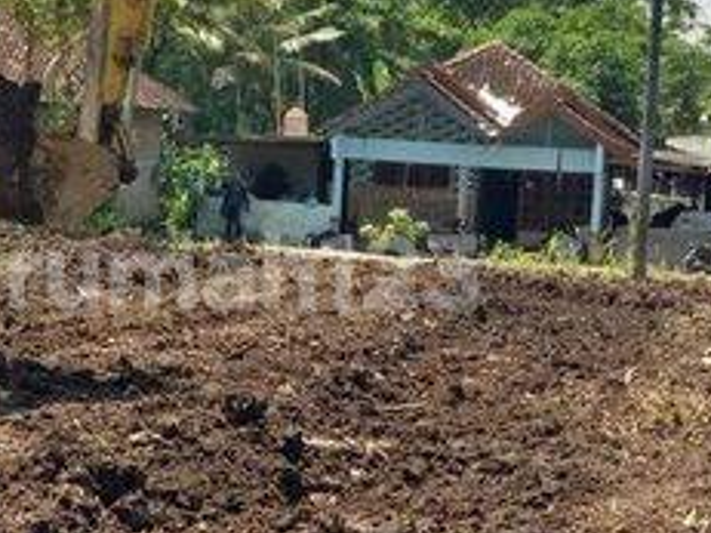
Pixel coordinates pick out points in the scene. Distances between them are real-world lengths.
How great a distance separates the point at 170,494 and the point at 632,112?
44204 mm

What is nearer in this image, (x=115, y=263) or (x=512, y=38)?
(x=115, y=263)

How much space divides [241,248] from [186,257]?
327 cm

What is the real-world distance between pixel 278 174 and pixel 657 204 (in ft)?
27.3

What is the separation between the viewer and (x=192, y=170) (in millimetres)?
30612

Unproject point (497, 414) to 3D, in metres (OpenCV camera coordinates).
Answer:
(0.87, 0.92, 10.21)

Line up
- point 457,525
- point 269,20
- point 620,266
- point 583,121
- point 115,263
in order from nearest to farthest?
point 457,525
point 115,263
point 620,266
point 583,121
point 269,20

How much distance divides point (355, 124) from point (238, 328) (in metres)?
19.5

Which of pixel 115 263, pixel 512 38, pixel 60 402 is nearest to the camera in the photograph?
pixel 60 402

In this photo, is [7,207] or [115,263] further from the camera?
[115,263]

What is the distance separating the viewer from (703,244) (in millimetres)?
28352

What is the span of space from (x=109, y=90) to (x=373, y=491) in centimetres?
373

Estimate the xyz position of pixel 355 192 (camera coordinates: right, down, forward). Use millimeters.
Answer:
(-25, -1482, 32467)

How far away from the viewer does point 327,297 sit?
52.8 feet

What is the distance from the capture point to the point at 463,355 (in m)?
12.6

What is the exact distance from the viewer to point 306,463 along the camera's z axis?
8.20 m

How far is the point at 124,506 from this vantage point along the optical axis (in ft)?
22.3

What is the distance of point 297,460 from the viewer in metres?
8.15

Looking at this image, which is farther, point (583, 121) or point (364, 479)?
point (583, 121)

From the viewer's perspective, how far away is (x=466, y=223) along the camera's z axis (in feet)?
104

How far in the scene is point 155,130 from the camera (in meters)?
34.9

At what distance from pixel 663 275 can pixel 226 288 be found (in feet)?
31.0

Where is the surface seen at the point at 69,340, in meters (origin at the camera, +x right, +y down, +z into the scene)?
(-2.07, 0.54, 11.51)
